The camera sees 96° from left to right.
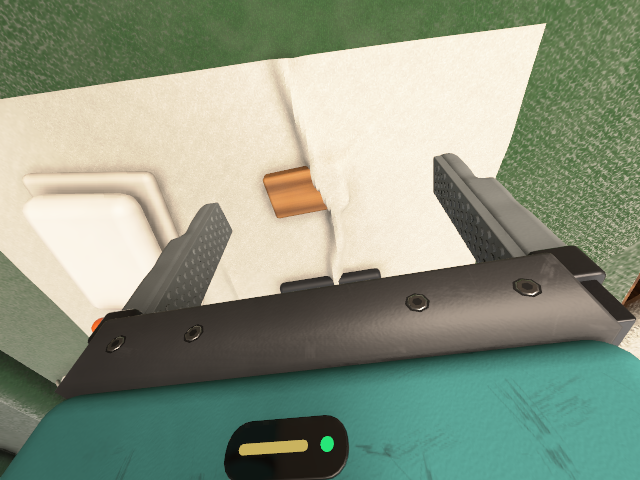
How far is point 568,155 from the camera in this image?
45.6 centimetres

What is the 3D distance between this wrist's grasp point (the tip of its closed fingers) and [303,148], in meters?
0.311

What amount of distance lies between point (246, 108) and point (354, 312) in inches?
16.93

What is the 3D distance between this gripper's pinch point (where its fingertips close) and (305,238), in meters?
0.414

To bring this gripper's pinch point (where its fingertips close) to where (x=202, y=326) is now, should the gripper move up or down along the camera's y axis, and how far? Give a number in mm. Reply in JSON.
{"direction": "down", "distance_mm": 43}

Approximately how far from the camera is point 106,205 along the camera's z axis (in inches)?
17.23

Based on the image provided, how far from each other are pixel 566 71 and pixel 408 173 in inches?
9.30

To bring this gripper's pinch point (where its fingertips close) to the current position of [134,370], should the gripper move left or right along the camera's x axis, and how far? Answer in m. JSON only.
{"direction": "left", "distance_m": 0.042}

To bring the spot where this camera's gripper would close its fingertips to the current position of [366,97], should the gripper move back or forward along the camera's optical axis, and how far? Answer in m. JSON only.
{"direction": "forward", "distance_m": 0.257}

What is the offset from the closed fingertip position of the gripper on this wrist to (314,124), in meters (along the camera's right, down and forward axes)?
(-0.010, -0.147, 0.270)

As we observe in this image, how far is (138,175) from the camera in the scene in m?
0.463

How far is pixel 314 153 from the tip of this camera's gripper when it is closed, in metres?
0.304

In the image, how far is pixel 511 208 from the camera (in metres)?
0.094

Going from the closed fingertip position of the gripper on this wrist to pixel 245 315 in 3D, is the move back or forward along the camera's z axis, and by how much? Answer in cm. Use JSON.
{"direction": "back", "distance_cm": 8.4}

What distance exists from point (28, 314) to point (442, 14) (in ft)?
3.494

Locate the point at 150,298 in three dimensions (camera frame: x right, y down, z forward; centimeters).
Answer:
(-5.9, 2.0, 10.0)

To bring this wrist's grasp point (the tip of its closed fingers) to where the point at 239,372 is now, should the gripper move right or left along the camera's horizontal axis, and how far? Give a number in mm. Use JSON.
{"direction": "left", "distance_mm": 18}

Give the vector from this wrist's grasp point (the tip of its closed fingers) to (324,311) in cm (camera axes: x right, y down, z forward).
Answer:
(-0.1, 3.8, -8.9)

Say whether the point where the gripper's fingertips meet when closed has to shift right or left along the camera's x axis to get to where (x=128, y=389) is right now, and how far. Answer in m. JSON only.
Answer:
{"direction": "left", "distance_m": 0.043}

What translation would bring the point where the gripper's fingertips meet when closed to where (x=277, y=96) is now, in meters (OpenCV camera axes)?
(-0.062, -0.181, 0.256)
